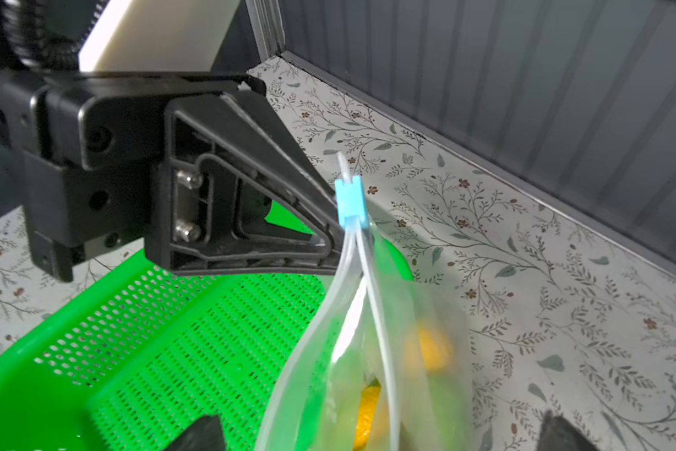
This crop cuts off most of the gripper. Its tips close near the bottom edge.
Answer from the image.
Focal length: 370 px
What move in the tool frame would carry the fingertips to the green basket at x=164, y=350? You'd move 25.0 cm left, 23.0 cm down and 26.8 cm forward.
